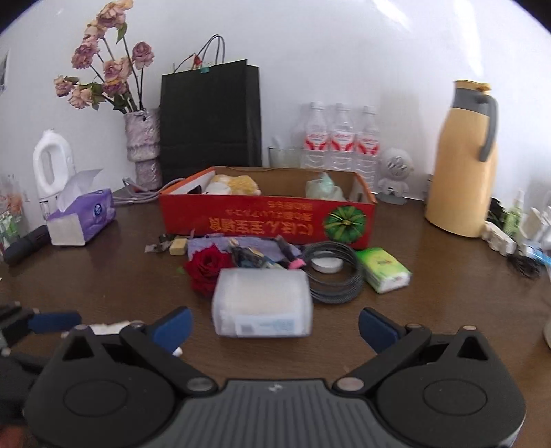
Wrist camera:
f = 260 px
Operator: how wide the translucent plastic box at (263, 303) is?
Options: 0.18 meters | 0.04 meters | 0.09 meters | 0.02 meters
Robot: 0.09 meters
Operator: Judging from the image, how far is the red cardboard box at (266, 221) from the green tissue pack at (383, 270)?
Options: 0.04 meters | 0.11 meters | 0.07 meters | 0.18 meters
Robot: 0.18 meters
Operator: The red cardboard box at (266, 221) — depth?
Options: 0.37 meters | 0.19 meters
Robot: 0.37 meters
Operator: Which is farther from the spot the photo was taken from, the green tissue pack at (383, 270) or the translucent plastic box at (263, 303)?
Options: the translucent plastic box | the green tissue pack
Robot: the green tissue pack
